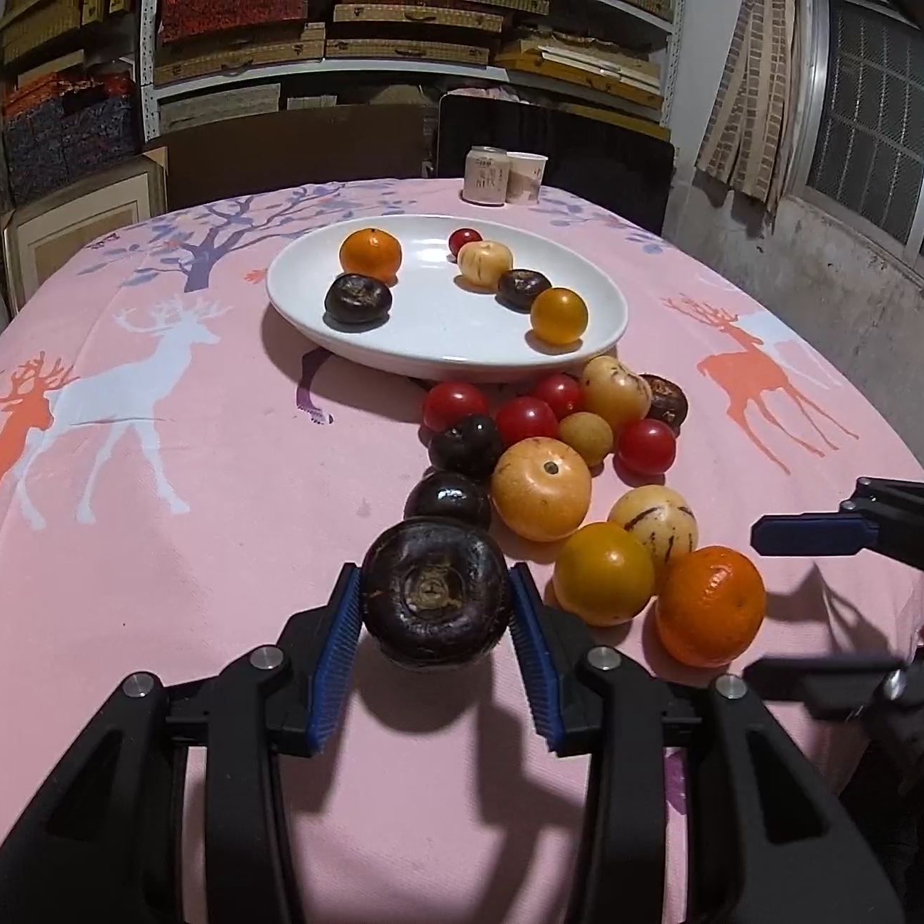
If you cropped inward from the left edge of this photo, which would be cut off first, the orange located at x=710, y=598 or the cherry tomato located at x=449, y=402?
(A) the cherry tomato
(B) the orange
A
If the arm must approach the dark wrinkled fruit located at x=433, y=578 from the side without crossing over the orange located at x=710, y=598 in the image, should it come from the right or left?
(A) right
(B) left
B
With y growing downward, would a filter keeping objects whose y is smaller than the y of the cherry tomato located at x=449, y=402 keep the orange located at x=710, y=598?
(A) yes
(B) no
B
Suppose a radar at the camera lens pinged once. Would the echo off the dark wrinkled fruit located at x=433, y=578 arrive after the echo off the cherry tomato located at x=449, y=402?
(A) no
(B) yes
A
